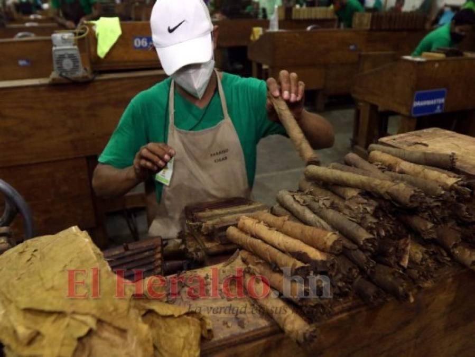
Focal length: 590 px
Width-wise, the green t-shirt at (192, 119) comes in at 0.47 meters.
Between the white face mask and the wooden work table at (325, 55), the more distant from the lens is the wooden work table.
